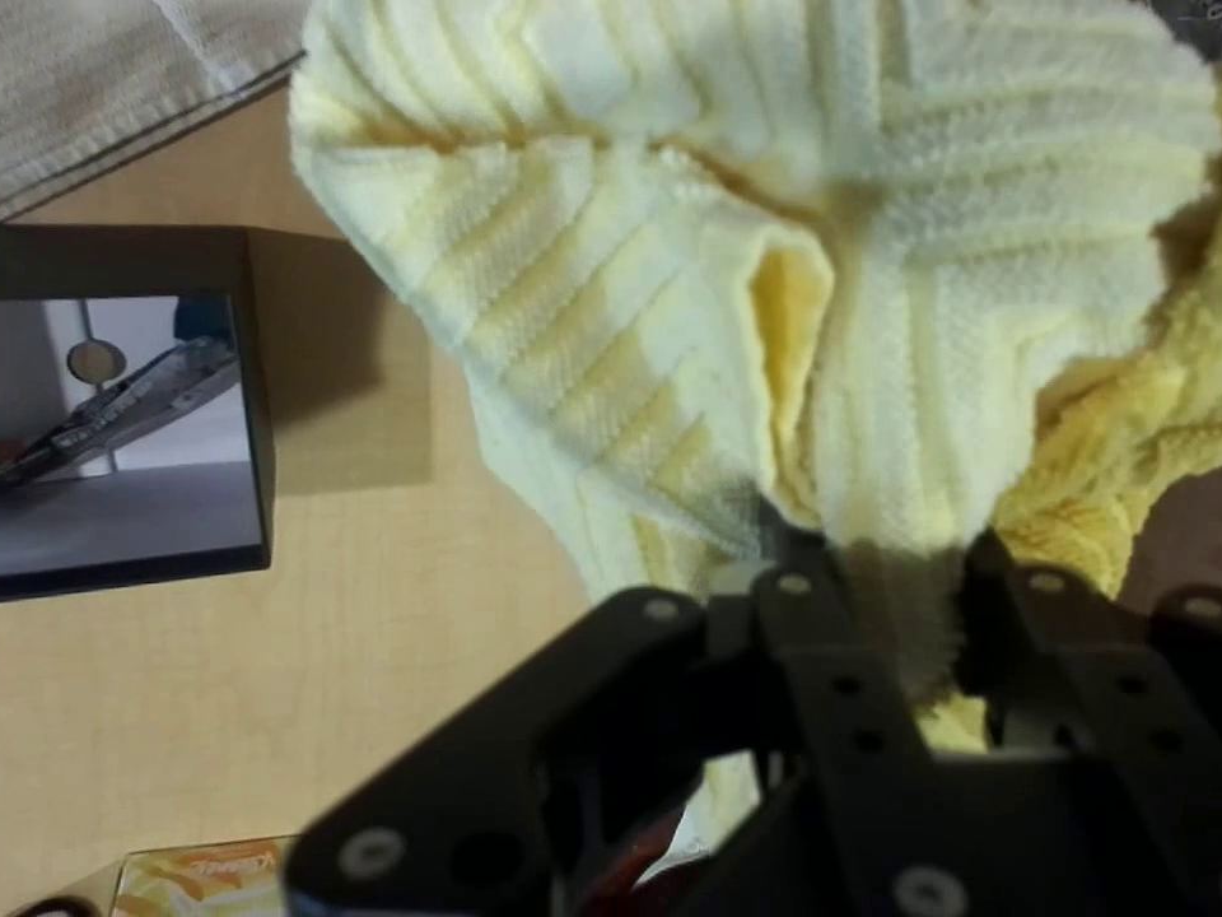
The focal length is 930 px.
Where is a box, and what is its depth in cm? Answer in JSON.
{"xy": [79, 456], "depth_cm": 43.7}
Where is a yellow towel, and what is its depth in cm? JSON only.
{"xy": [786, 339], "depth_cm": 14.1}
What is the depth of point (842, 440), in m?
0.140
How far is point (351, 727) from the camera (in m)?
0.558
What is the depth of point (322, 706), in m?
0.545
